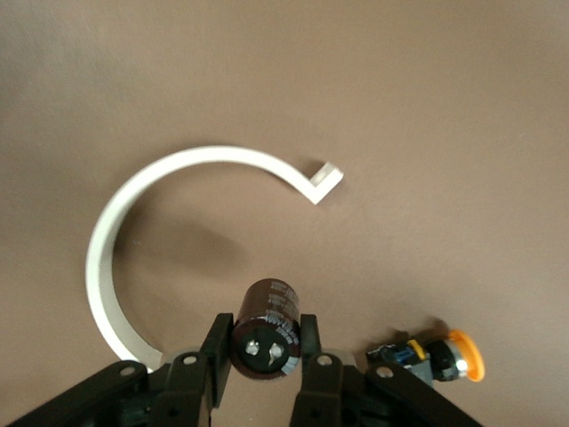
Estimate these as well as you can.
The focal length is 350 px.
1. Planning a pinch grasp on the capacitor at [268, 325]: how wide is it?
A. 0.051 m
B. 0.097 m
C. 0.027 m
C. 0.027 m
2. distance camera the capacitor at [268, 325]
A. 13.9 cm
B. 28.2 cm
A. 13.9 cm
